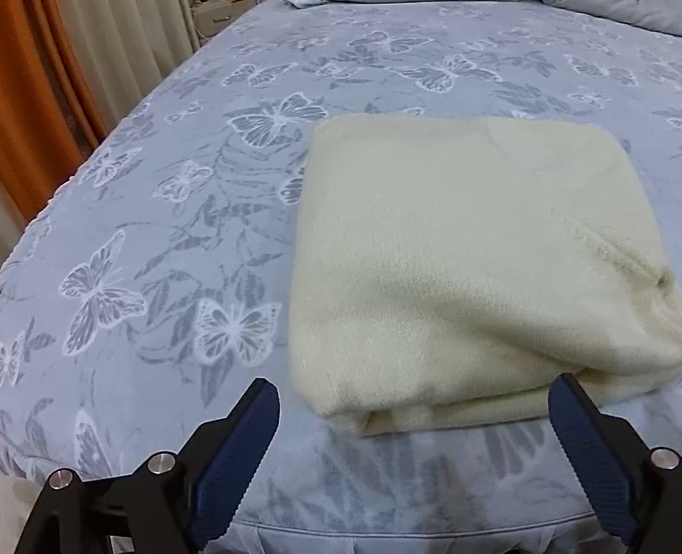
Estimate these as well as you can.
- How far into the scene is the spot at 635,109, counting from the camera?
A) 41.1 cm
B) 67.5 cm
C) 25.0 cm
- A
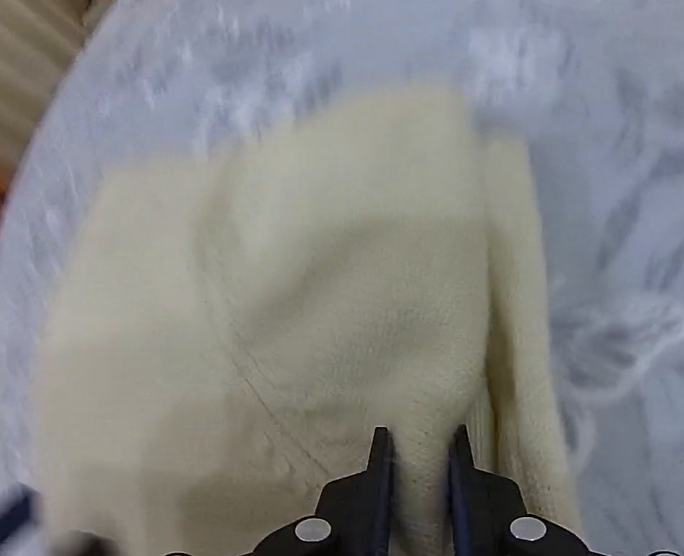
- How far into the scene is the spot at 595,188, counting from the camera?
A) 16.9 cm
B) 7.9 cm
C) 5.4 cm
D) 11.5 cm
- A
